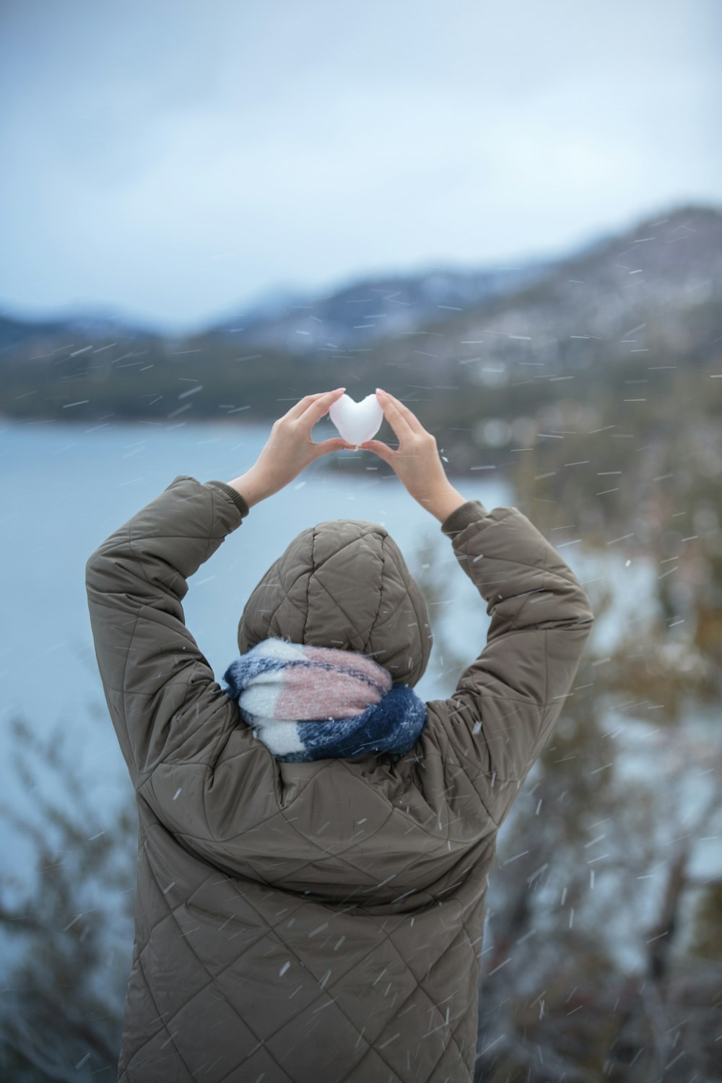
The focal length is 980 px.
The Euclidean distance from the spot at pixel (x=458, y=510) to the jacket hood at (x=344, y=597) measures 0.3 m.
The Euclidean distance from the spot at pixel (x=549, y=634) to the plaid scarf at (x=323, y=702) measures 0.4 m.
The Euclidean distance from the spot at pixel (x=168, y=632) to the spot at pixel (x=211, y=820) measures 0.3 m.
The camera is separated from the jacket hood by 1.3 m.
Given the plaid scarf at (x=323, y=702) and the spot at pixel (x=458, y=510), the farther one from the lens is the spot at pixel (x=458, y=510).
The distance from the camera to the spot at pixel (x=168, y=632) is 1.3 m.
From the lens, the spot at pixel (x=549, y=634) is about 1.4 m away.
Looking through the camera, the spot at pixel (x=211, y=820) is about 1.2 m away.
